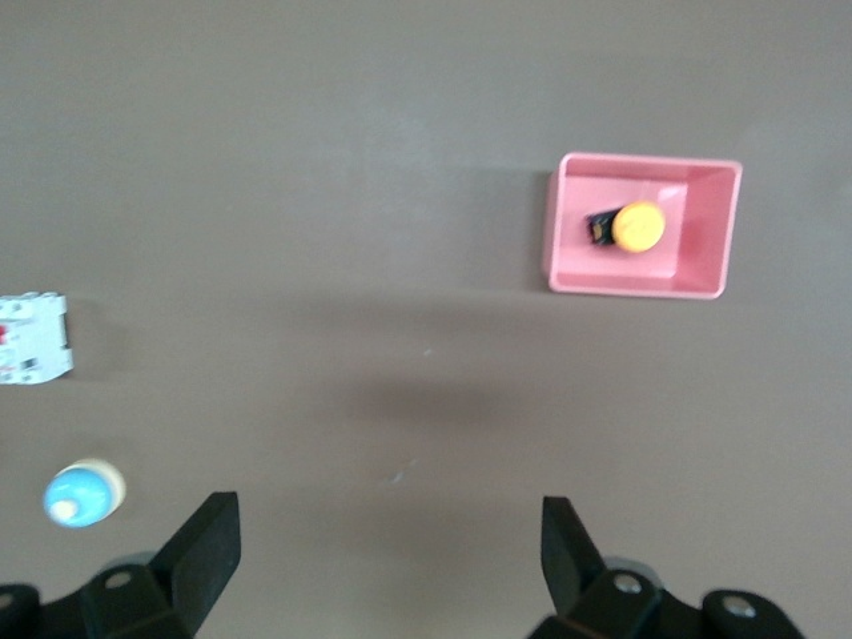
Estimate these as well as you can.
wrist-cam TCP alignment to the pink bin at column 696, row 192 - right by 0.25 metres, up by 0.14 metres
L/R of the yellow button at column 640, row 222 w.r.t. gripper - right
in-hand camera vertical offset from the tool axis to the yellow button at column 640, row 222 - up by 0.11 metres
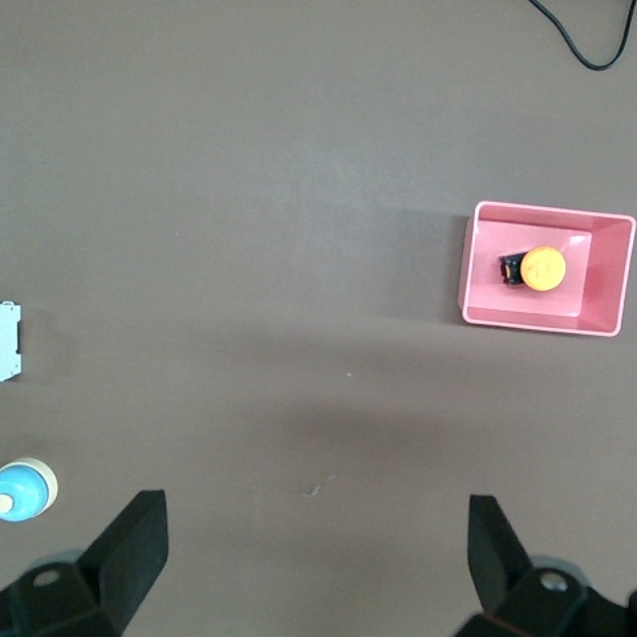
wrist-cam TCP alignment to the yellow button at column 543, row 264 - right by 0.18 metres, up by 0.08 metres
